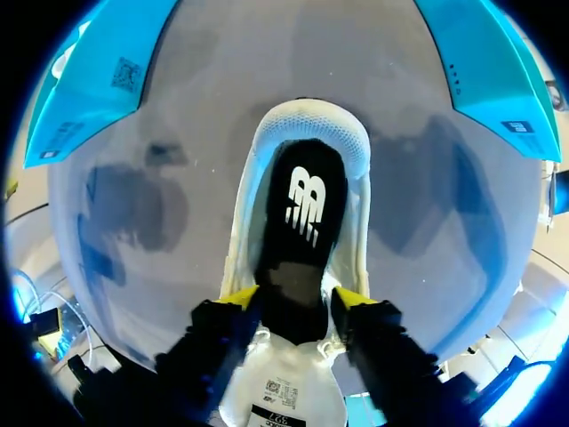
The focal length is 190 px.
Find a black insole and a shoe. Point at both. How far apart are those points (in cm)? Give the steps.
Black insole: pixel (308, 184), depth ≈ 13.6 cm
Shoe: pixel (299, 230), depth ≈ 14.6 cm
Offset across the image ≈ 3.5 cm
Depth offset = 14.6 − 13.6 = 1.0 cm
Distance = √(offset across the image² + depth offset²) = √(3.5² + 1.0²) = 3.6 cm
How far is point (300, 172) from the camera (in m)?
0.135
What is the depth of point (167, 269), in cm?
19.6
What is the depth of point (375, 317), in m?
0.074
